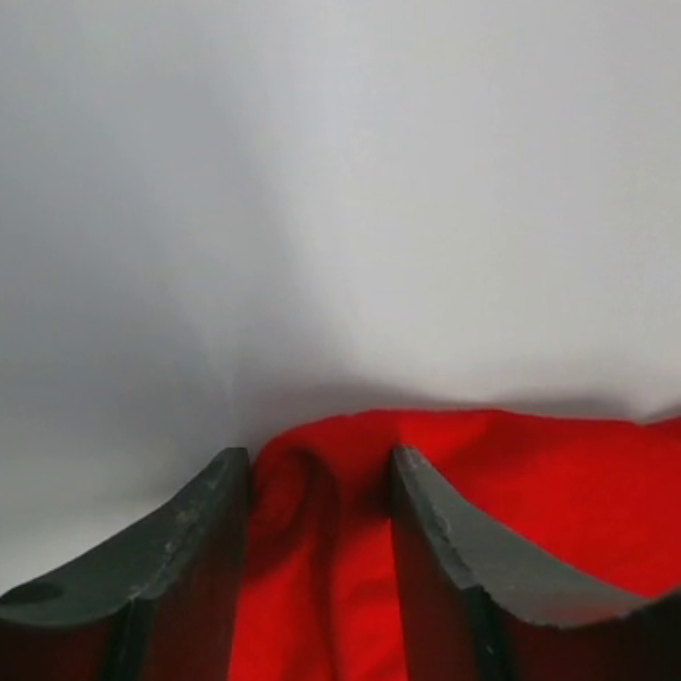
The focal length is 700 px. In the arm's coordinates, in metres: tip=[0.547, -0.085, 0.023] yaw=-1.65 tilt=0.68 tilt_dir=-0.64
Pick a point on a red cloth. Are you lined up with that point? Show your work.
Red cloth: at (336, 664)
Going straight down, the gripper lands at: (315, 452)
Offset right in the picture ≈ 0.002 m
Offset up in the picture ≈ -0.053 m
Picture right, in the arm's axes = (cos(yaw), sin(yaw)) = (cos(-1.65), sin(-1.65)) = (-0.079, -0.997)
Picture up, in the arm's axes = (-sin(yaw), cos(yaw)) = (0.997, -0.079)
Move = offset right * picture right + offset up * picture up = 0.002 * (-0.079, -0.997) + (-0.053) * (0.997, -0.079) = (-0.053, 0.002) m
New position = tip + move = (0.547, -0.085) + (-0.053, 0.002) = (0.494, -0.083) m
Distance to move = sqrt((-0.053)^2 + 0.002^2) = 0.053 m
Lined up (within 0.02 m)? 0.053 >= 0.02, so no
